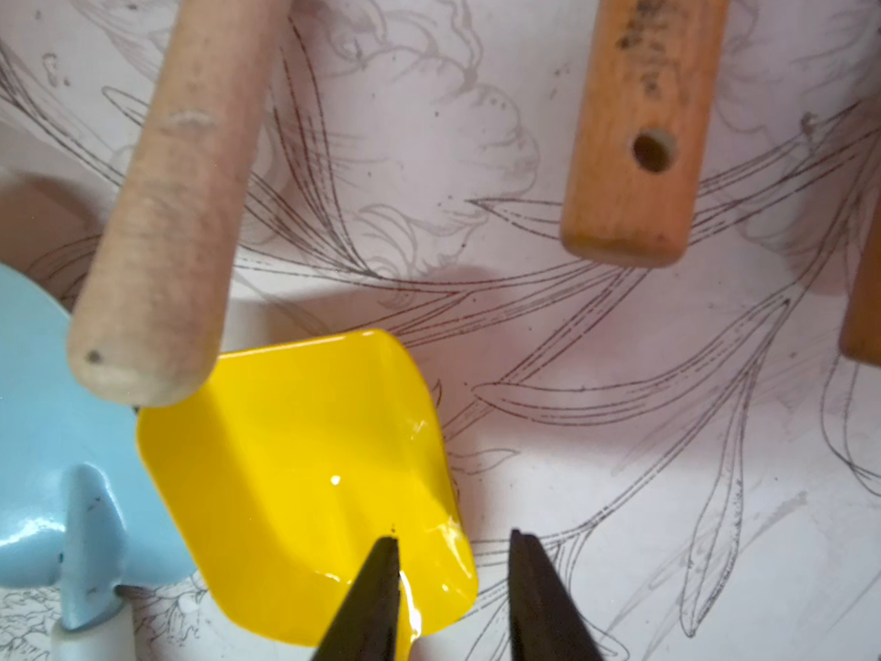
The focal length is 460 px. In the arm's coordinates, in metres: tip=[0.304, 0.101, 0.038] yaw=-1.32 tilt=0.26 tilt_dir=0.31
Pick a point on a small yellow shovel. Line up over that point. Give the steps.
Small yellow shovel: pixel (295, 464)
Spot straight below the gripper: (460, 476)
Error right in the image: about -0.043 m
Error up in the image: about 0.005 m
Image right, in the arm's axes = (cos(yaw), sin(yaw)) = (cos(-1.32), sin(-1.32)) = (0.248, -0.969)
Image up, in the arm's axes = (-sin(yaw), cos(yaw)) = (0.969, 0.248)
Move = error right * image right + error up * image up = -0.043 * (0.248, -0.969) + 0.005 * (0.969, 0.248) = (-0.006, 0.043) m
Goal = tip + move = (0.304, 0.101) + (-0.006, 0.043) = (0.298, 0.144) m
Length of the move = sqrt((-0.006)^2 + 0.043^2) = 0.043 m
Lined up before moving (within 0.02 m)? 0.043 >= 0.02, so no
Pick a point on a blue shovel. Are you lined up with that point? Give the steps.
Blue shovel: pixel (43, 507)
Spot straight below the gripper: (460, 476)
Error right in the image: about -0.112 m
Error up in the image: about -0.009 m
Image right, in the arm's axes = (cos(yaw), sin(yaw)) = (cos(-1.32), sin(-1.32)) = (0.248, -0.969)
Image up, in the arm's axes = (-sin(yaw), cos(yaw)) = (0.969, 0.248)
Move = error right * image right + error up * image up = -0.112 * (0.248, -0.969) + (-0.009) * (0.969, 0.248) = (-0.036, 0.106) m
Goal = tip + move = (0.304, 0.101) + (-0.036, 0.106) = (0.268, 0.207) m
Length of the move = sqrt((-0.036)^2 + 0.106^2) = 0.112 m
Lined up (within 0.02 m)? 0.112 >= 0.02, so no
